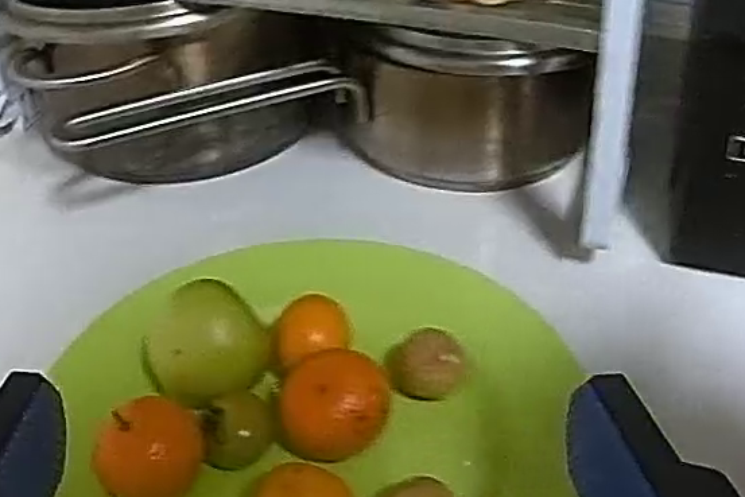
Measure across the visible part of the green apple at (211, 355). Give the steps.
True size ≈ 4.6 cm
Endpoints: (162, 306), (245, 389)
Apparent size = √((245 − 162)² + (389 − 306)²) = 117 px
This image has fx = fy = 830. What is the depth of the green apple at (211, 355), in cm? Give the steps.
Distance from the camera = focal length × true size ÷ apparent size = 830 × 4.6 ÷ 117 = 32.6 cm
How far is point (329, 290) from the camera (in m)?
0.377
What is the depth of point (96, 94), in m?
0.439
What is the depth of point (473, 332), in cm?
34.5
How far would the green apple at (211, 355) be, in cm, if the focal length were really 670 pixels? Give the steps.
Distance from the camera = focal length × true size ÷ apparent size = 670 × 4.6 ÷ 117 = 26.3 cm
